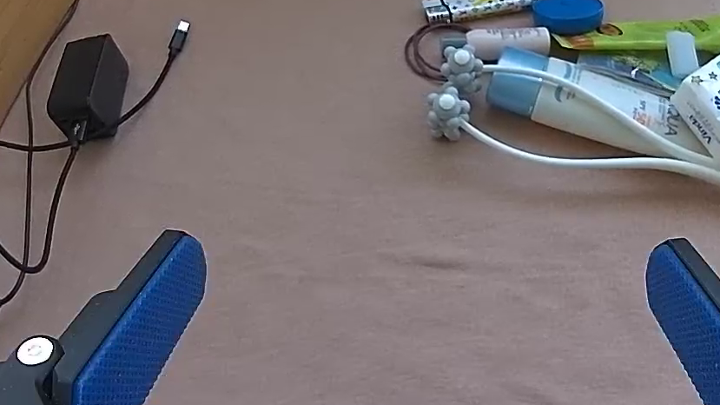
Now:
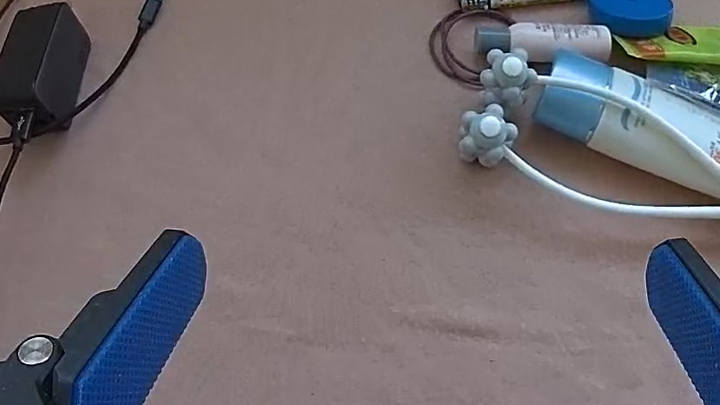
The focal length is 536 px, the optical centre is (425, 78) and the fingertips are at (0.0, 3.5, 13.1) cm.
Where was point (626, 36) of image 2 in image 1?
[562, 33]
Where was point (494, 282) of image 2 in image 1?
[460, 226]
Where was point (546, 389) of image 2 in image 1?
[507, 310]
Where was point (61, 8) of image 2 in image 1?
[105, 38]
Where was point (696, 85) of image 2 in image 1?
[621, 66]
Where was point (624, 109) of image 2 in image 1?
[556, 86]
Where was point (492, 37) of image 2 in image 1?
[452, 42]
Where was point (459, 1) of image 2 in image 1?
[427, 18]
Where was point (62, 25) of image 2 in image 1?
[108, 51]
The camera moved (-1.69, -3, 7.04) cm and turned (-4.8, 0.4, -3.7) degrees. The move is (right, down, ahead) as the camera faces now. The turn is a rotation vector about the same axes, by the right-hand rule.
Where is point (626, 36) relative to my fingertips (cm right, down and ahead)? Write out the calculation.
Match in image 1: (562, 33)
Lens distortion: too large to triangulate
Depth by eye ≈ 27.9 cm
Right of the camera ≈ 11.0 cm
Down from the camera ≈ -2.3 cm
Offset = (right, down, depth) - fingertips = (11.0, -2.3, 27.9) - (0.0, 3.5, 13.1) = (11.0, -5.8, 14.8) cm
Between the fingers? no
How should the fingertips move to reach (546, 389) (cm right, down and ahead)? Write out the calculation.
Match in image 1: (507, 310)
Lens distortion: too large to triangulate
Depth by eye ≈ 18.9 cm
Right of the camera ≈ 5.0 cm
Down from the camera ≈ 12.8 cm
Offset = (right, down, depth) - fingertips = (5.0, 12.8, 18.9) - (0.0, 3.5, 13.1) = (5.0, 9.3, 5.8) cm
Between the fingers? no
